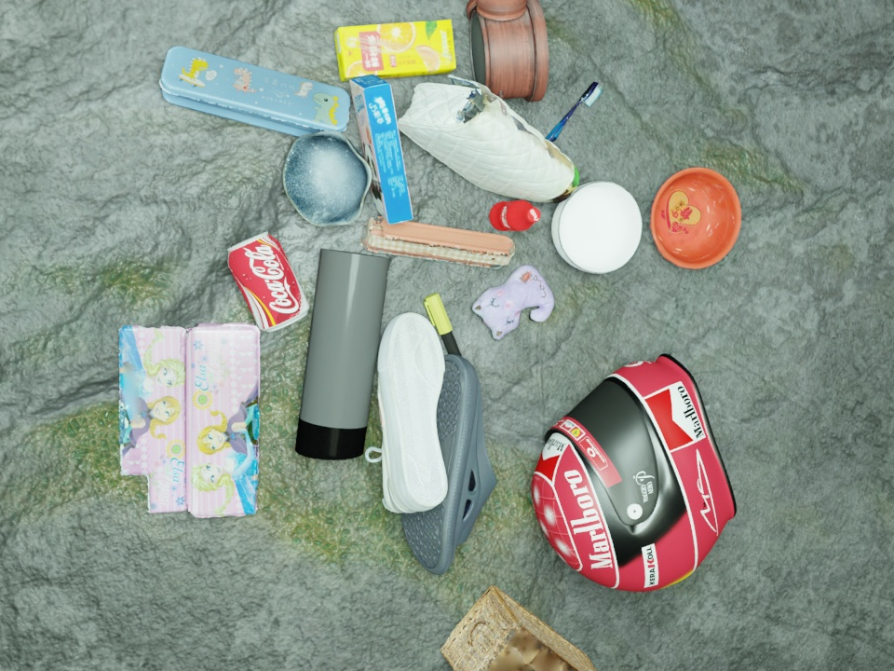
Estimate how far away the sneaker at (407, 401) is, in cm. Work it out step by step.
Edges: (410, 313), (413, 513)
True size across the line of sight ≈ 24.0 cm
Size in pixels = √((413 − 410)² + (513 − 313)²) = 200 px
Focal length ≈ 850 px
Depth = focal length × true size / size in pixels = 850 × 24.0 / 200 = 102.0 cm
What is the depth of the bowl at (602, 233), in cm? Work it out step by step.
Edges: (596, 181), (596, 274)
True size across the line of sight ≈ 11.6 cm
Size in pixels = 274 − 181 = 93 px
Depth = focal length × true size / size in pixels = 850 × 11.6 / 93 = 106.0 cm
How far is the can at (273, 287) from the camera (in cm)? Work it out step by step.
Edges: (245, 239), (288, 325)
True size across the line of sight ≈ 11.1 cm
Size in pixels = √((288 − 245)² + (325 − 239)²) = 96 px
Depth = focal length × true size / size in pixels = 850 × 11.1 / 96 = 98.3 cm
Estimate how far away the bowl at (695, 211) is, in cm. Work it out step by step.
Edges: (696, 166), (696, 268)
True size across the line of sight ≈ 13.4 cm
Size in pixels = 268 − 166 = 102 px
Depth = focal length × true size / size in pixels = 850 × 13.4 / 102 = 111.7 cm
